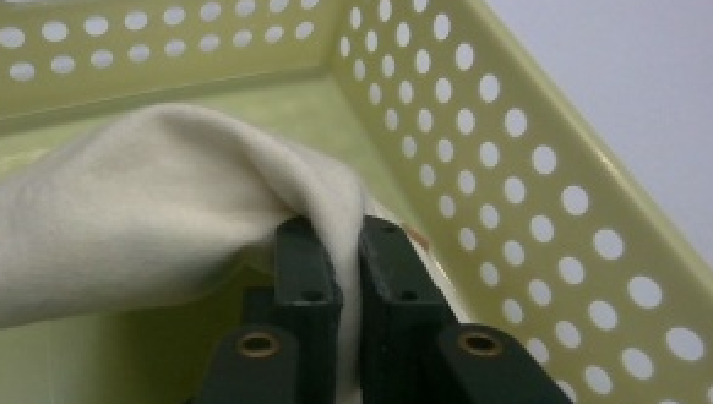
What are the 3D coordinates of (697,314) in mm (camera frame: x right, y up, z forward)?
(82, -28, 139)

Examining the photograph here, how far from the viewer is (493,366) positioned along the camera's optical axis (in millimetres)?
68

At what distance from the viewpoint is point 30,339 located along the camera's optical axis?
15.8 cm

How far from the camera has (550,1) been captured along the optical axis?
35.6 cm

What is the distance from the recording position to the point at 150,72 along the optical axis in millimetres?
220

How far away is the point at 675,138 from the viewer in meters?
0.308

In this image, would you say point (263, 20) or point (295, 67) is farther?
point (295, 67)

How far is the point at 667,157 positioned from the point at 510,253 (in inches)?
6.29

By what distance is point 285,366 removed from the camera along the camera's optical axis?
0.213 ft

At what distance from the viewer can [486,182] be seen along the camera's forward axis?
0.189 metres

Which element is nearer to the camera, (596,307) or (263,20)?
(596,307)

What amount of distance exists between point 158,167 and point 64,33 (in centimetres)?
11.6

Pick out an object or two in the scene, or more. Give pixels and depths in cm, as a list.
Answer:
- cream cloth (116, 224): 10.3 cm
- basket (508, 150): 17.8 cm

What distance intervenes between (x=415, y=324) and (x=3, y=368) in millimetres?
143

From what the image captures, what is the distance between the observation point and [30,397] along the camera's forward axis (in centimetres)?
14.9

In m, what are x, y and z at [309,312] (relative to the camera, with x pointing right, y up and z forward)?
(-0.007, -0.016, 0.076)

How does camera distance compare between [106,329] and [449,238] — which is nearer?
[106,329]

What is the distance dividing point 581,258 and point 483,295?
4.6 centimetres
